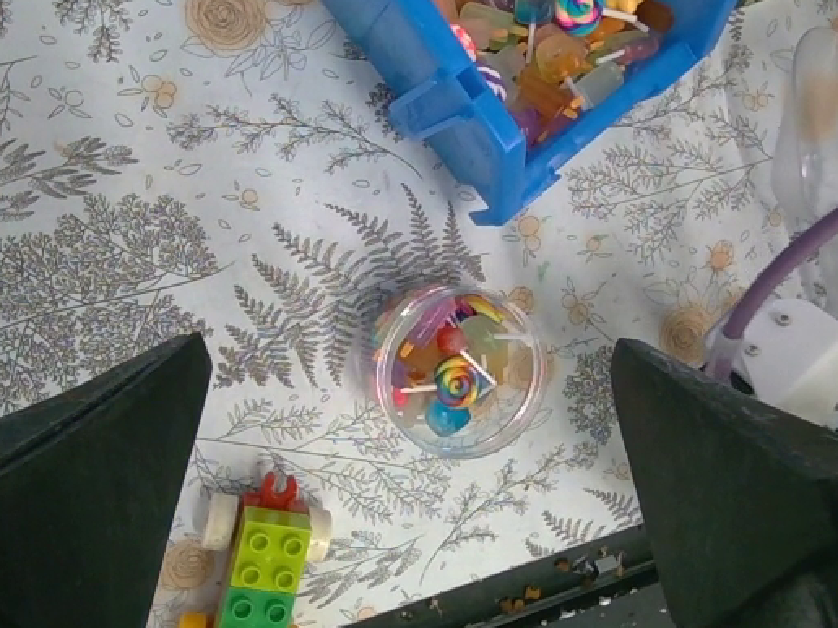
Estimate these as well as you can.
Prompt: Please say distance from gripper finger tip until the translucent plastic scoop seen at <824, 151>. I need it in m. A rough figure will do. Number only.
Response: 0.41

